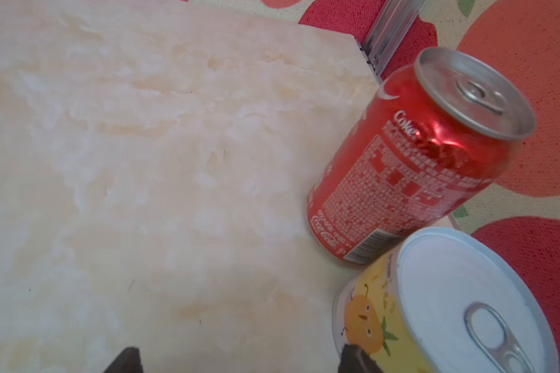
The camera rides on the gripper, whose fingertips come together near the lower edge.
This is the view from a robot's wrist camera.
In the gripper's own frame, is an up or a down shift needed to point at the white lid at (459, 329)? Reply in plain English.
It's down.
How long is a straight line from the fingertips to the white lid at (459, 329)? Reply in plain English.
Distance from the fingertips to the white lid at (459, 329): 10.4 cm.
